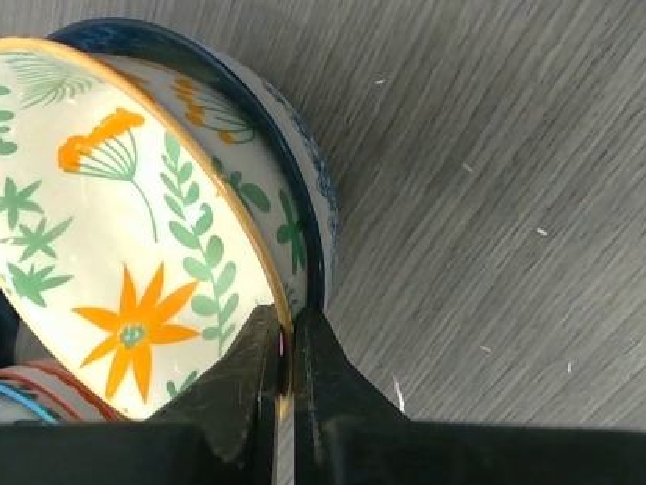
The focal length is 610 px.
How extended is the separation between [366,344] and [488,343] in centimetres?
4.4

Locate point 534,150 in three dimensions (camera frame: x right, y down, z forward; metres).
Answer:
(0.057, -0.025, 0.168)

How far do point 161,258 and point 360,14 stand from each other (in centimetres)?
9.4

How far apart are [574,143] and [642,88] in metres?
0.020

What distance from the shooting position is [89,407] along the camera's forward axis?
0.225m

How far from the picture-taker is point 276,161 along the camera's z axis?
13.8cm

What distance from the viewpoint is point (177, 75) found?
0.134 metres

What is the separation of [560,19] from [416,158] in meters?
0.053

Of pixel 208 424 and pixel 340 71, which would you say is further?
pixel 340 71

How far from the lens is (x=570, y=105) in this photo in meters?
0.160

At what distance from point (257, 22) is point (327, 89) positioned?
32mm

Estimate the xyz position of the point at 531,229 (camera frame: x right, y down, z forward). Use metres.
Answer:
(0.058, -0.004, 0.176)

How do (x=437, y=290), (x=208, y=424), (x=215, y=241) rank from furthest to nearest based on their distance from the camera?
1. (x=437, y=290)
2. (x=215, y=241)
3. (x=208, y=424)

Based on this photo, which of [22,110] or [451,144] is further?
[451,144]

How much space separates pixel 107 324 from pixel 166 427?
6.50 inches

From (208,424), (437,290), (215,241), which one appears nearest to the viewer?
(208,424)

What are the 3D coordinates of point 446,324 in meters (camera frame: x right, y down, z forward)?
(0.040, 0.026, 0.200)

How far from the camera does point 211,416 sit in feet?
0.260

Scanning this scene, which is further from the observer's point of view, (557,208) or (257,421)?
(557,208)

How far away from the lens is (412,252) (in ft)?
0.646

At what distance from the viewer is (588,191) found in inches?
6.49

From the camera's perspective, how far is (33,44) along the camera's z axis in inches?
4.91

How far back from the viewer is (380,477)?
3.3 centimetres
